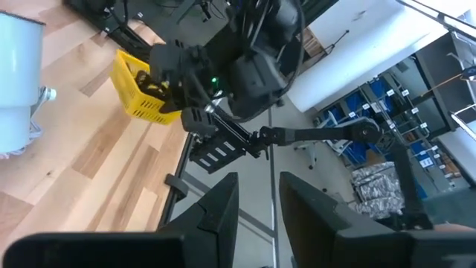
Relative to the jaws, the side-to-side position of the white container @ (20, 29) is 0.23 m left.
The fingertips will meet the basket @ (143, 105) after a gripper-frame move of 0.18 m left, 0.04 m down and 0.31 m forward.
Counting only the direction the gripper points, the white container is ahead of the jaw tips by 0.17 m.
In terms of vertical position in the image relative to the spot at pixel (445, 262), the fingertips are further up.
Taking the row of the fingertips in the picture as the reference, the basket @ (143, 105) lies above it.
